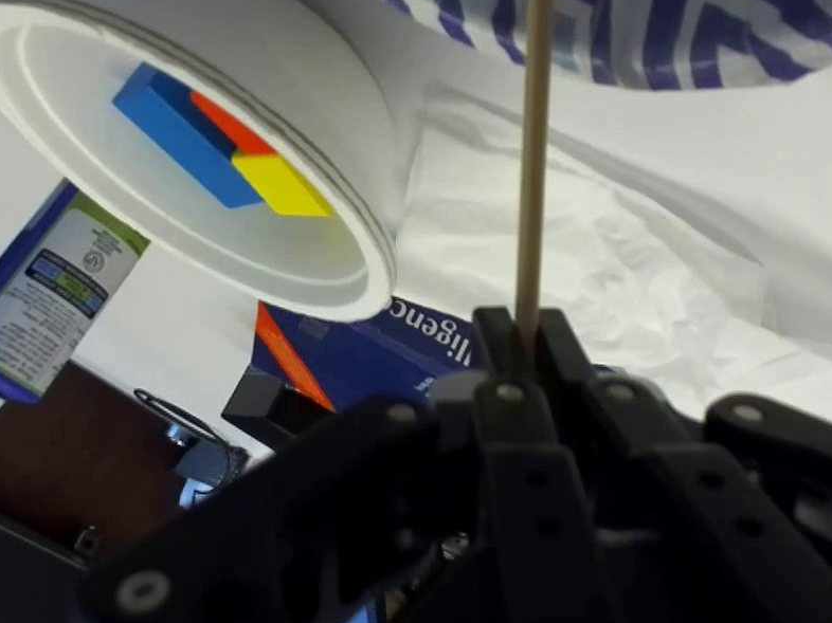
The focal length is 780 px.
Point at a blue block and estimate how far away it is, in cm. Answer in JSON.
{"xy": [145, 98], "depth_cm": 26.8}
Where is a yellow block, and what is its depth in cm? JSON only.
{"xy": [291, 197], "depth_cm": 27.5}
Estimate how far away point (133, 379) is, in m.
1.295
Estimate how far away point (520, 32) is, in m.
0.172
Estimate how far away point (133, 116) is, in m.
0.283
